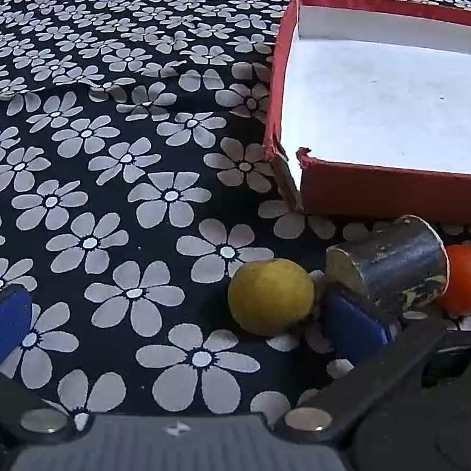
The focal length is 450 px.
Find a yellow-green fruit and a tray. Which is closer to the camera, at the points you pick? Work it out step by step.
Yellow-green fruit: at (270, 294), depth ~ 13.9 cm
Tray: at (444, 114), depth ~ 23.4 cm
Comparison: 13.9 < 23.4
Answer: yellow-green fruit
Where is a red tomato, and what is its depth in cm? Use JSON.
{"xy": [470, 288], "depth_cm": 13.3}
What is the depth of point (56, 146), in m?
0.250
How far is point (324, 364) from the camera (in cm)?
13.4
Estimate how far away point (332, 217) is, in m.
0.188
